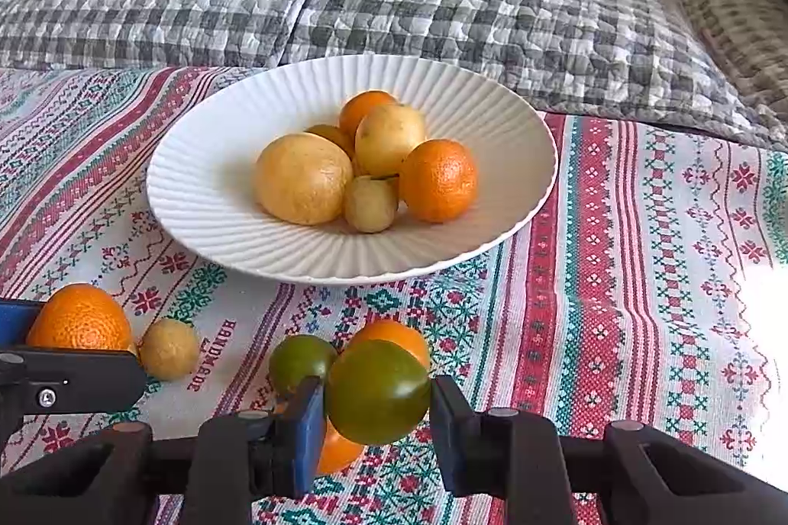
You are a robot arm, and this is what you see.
**Question:** Pulling the white ribbed plate at (200, 171) to centre it in the picture: is the trailing edge its left or right side?
**Answer:** left

**Question:** Stitching this image onto the right end of a panorama, would the patterned cloth at (658, 294) sit nearer the stitch line than the far edge?
**Answer:** no

